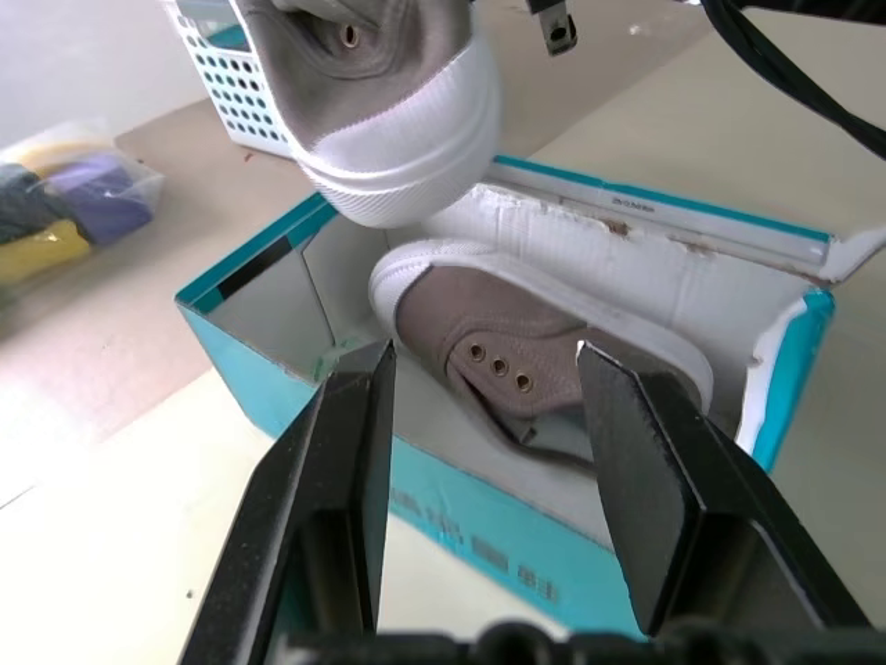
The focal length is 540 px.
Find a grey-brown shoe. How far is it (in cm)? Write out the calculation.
Pixel: (490, 322)
Edge pixels: (497, 433), (565, 286)
Span in pixels = √((565 − 497)² + (433 − 286)²) = 162 px
Actual span ≈ 7.0 cm
Depth = focal length × actual span ÷ span in pixels = 540 × 7.0 ÷ 162 = 23.3 cm
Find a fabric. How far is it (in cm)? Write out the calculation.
Pixel: (57, 245)
Edge pixels: (33, 235), (46, 267)
Span in pixels = √((46 − 33)² + (267 − 235)²) = 35 px
Actual span ≈ 2.3 cm
Depth = focal length × actual span ÷ span in pixels = 540 × 2.3 ÷ 35 = 35.5 cm
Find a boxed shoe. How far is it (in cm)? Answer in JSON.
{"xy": [715, 290], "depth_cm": 21.3}
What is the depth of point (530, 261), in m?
0.262
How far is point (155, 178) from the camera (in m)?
0.403
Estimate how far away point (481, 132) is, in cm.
16.0
